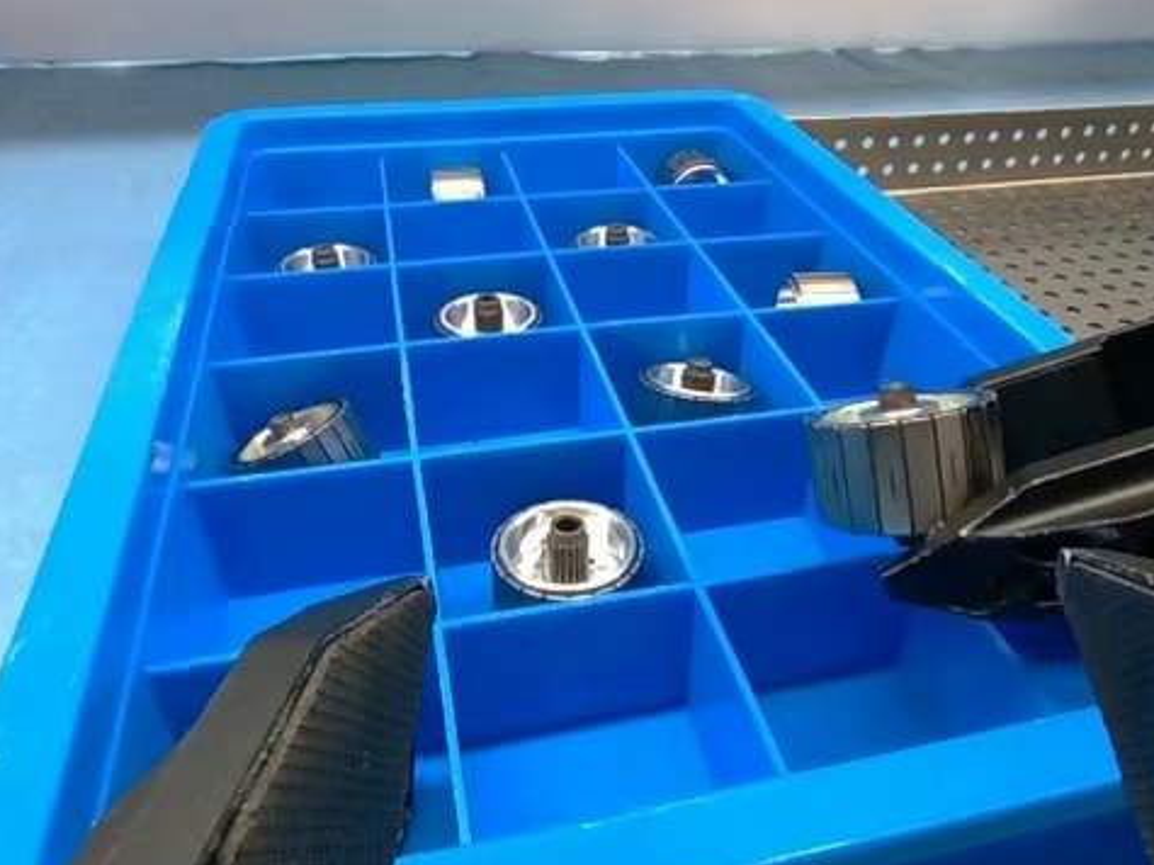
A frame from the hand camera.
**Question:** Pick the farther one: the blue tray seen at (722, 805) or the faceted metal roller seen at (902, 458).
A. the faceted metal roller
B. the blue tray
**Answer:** A.

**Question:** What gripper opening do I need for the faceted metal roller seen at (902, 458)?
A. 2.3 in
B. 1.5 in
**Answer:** B.

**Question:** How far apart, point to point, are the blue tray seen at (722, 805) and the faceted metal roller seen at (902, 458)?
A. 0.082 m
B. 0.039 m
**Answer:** A.

